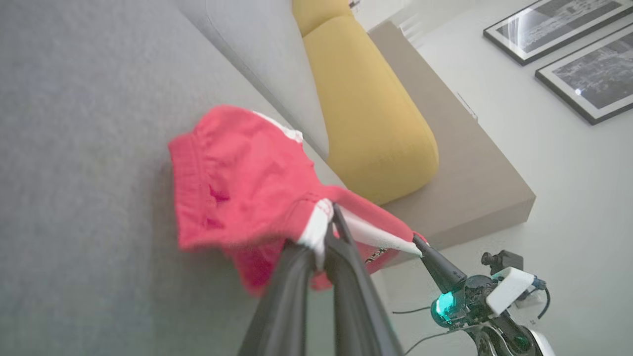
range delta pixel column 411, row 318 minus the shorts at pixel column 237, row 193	69.0cm
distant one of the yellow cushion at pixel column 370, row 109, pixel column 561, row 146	pixel column 561, row 146
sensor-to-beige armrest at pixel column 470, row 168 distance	94.2cm
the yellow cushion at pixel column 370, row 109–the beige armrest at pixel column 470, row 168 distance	45.6cm
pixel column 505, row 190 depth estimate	84.3cm
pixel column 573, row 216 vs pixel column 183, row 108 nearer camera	pixel column 183, row 108
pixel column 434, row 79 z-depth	123.0cm
